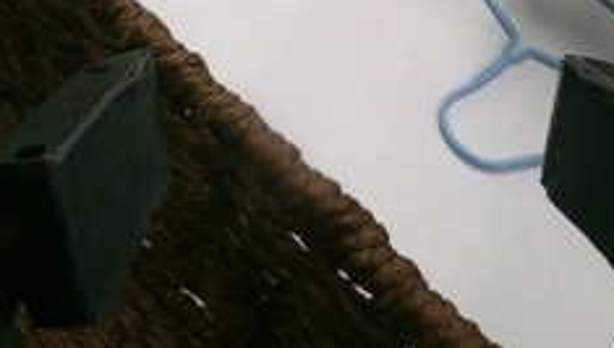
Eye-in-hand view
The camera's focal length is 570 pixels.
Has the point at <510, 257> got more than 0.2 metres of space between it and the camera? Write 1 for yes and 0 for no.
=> 1
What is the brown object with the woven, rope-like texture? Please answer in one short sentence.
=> It is a wicker basket.
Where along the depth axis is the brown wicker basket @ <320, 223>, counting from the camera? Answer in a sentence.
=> From where the picture was taken, the brown wicker basket @ <320, 223> is about 0.107 metres away.
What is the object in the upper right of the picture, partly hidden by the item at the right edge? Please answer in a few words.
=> A blue clothes hanger
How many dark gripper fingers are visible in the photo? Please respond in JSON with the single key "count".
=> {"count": 2}
